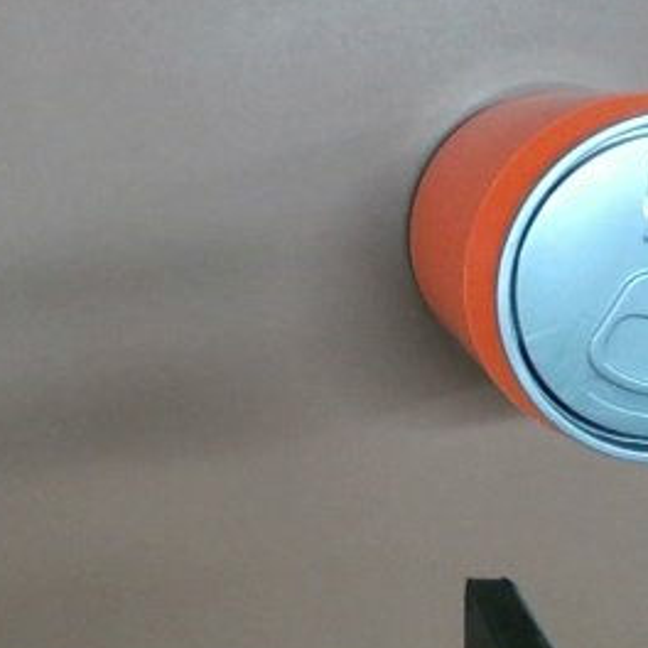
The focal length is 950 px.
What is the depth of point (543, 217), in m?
0.436
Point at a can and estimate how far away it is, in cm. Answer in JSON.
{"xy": [639, 256], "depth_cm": 43.8}
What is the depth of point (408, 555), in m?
0.684
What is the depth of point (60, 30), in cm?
62.7
